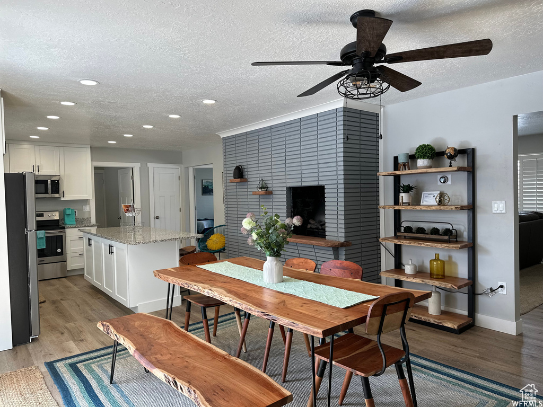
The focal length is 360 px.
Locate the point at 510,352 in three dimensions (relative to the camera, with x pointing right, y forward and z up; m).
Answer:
(1.91, 2.89, -1.19)

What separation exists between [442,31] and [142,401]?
298 centimetres

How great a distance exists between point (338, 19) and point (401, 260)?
282 centimetres

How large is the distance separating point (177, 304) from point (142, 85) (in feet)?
8.23

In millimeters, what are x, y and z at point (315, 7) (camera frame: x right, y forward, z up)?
(232, 1903, 1030)

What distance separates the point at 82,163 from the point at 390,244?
5.43m

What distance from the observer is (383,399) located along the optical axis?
229cm

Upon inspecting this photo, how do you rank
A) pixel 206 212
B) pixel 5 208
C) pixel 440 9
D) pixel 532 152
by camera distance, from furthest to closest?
pixel 206 212 → pixel 532 152 → pixel 5 208 → pixel 440 9

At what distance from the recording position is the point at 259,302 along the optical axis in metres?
2.00

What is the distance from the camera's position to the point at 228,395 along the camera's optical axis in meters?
1.53

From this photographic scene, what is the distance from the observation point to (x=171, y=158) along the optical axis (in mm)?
7984

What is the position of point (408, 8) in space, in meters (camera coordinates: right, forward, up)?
(0.73, 1.94, 1.04)

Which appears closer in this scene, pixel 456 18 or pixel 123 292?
pixel 456 18

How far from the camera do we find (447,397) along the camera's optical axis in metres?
2.29

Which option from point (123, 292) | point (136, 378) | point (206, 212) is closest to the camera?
point (136, 378)

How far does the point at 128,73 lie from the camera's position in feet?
9.37

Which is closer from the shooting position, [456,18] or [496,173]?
[456,18]

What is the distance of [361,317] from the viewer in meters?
1.76

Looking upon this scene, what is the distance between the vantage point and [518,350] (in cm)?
294

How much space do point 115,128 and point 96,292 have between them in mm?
2315

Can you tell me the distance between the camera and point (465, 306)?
3.57 m

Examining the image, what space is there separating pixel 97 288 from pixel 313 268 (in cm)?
363

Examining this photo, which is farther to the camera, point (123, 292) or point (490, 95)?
point (123, 292)
